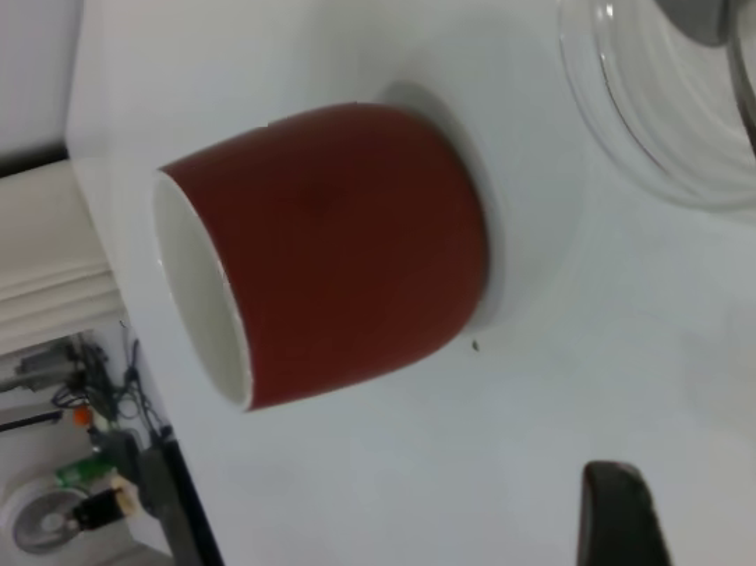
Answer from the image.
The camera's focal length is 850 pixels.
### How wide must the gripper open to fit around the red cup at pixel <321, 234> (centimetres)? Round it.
11 centimetres

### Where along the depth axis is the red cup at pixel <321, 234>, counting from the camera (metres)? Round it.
0.25 metres

